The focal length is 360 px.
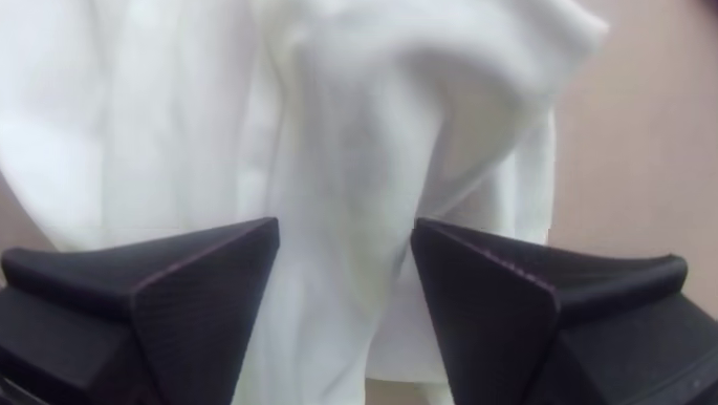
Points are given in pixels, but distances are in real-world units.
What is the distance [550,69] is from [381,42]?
0.067 m

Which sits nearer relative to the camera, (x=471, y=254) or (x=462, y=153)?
(x=471, y=254)

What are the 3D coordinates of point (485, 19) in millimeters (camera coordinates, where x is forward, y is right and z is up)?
(107, 45, 61)

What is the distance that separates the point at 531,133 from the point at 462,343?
0.086 m

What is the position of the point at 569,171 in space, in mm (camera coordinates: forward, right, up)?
(135, 90, 9)

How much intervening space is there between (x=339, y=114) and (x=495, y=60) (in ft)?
0.184

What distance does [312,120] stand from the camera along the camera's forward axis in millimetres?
116

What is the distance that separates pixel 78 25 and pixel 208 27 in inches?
4.29

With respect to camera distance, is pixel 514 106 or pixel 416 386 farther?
pixel 416 386

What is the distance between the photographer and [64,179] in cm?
14.7

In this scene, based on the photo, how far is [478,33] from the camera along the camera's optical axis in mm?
106

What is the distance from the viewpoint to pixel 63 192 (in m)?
0.145

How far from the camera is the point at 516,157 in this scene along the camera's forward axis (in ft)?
0.416

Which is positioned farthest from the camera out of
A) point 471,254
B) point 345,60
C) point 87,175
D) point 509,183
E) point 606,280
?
point 87,175

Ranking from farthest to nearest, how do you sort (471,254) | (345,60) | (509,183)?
1. (509,183)
2. (345,60)
3. (471,254)

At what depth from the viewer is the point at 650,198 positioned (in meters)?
0.131

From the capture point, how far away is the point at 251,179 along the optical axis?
0.416 feet

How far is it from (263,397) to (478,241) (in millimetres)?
131

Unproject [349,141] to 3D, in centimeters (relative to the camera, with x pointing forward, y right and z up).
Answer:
(11.2, -0.3, 1.9)

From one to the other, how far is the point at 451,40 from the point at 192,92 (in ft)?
0.345

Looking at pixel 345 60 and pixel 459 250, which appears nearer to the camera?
pixel 459 250

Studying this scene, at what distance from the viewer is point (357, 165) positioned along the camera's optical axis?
0.373ft

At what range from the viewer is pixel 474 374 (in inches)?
2.83
